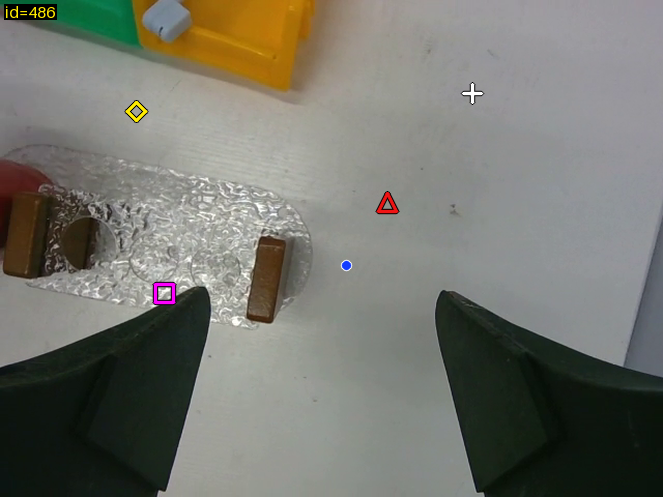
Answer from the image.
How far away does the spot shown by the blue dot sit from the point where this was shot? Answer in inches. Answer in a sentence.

The depth of the spot shown by the blue dot is 14.2 in.

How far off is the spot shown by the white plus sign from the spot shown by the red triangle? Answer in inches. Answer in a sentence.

The real-world distance between the spot shown by the red triangle and the spot shown by the white plus sign is approximately 4.7 in.

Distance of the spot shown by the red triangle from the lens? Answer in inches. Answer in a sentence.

From where the picture was taken, the spot shown by the red triangle is about 14.0 in away.

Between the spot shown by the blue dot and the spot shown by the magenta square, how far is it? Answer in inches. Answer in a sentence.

Going straight from the spot shown by the magenta square to the spot shown by the blue dot covers 6.4 in.

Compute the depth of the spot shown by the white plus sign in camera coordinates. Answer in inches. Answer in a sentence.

Along the camera's viewing axis, the spot shown by the white plus sign is 13.8 in out.

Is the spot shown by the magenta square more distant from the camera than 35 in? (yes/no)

No

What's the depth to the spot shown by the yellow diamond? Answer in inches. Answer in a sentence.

Relative to the camera, the spot shown by the yellow diamond sits at a depth of 13.8 in.

